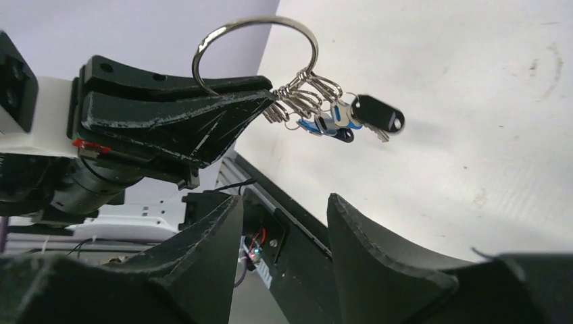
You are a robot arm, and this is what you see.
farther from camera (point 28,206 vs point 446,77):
point 446,77
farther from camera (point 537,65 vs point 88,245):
point 88,245
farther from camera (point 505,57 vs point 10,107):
point 505,57
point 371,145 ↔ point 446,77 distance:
4.4 inches
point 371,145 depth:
14.7 inches
